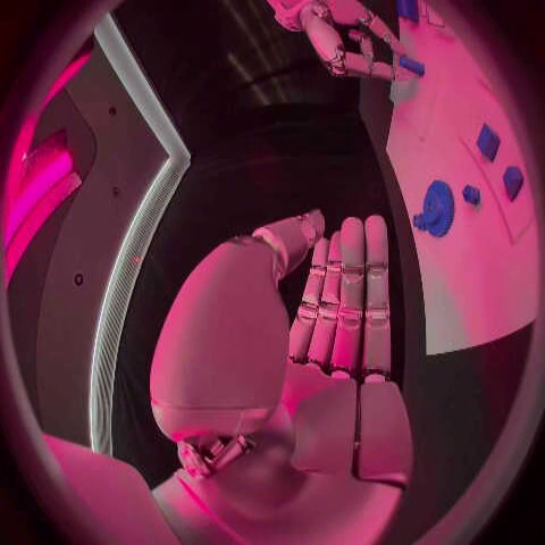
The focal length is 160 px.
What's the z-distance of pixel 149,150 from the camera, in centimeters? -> 112.6 cm.
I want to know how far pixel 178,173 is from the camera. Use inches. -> 55.7 in.
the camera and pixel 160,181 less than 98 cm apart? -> Nope.
